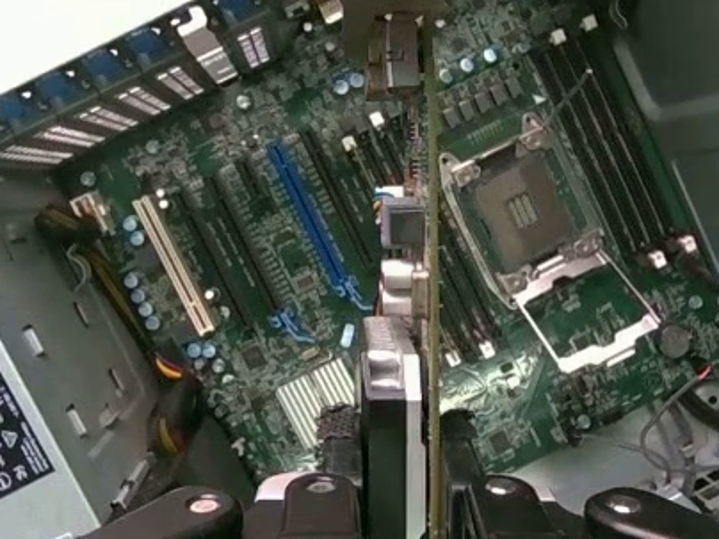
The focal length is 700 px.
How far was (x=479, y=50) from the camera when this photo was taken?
405 millimetres

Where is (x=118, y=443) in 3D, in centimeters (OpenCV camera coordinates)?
(-11.0, 7.9, 32.4)

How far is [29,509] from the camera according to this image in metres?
0.273

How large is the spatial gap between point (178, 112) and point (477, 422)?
25.5 cm

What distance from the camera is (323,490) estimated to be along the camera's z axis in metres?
0.111

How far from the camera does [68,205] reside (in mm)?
399

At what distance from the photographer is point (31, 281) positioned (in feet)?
1.029

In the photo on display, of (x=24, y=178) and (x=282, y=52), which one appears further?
(x=282, y=52)

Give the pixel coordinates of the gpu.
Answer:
(399, 374)

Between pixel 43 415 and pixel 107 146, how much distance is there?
0.181m

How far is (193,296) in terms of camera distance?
0.396 metres

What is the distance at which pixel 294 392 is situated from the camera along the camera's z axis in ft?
1.354

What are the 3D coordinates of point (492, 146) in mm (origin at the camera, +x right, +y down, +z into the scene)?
(78, -73, 411)

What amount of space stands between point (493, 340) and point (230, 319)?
15.6 cm

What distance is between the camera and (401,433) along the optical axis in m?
0.135

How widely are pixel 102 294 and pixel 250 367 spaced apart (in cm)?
9.4

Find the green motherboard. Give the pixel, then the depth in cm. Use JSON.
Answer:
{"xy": [234, 235], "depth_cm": 40.2}

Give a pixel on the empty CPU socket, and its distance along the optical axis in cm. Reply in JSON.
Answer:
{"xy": [527, 205], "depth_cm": 41.6}

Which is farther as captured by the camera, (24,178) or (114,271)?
(114,271)
